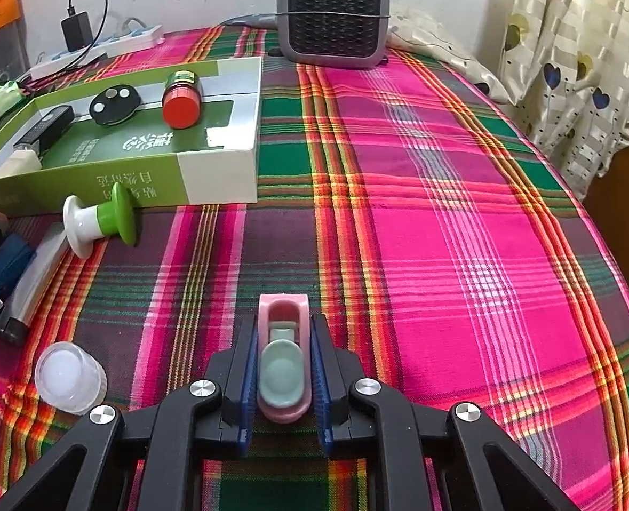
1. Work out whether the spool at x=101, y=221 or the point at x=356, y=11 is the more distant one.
point at x=356, y=11
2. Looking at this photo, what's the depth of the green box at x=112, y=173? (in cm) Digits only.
14.1
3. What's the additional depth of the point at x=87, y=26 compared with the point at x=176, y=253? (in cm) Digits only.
20.3
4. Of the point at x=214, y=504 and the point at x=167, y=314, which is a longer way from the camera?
point at x=167, y=314
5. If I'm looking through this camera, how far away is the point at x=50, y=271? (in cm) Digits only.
13.0
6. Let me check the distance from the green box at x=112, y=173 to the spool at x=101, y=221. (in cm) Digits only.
2.8
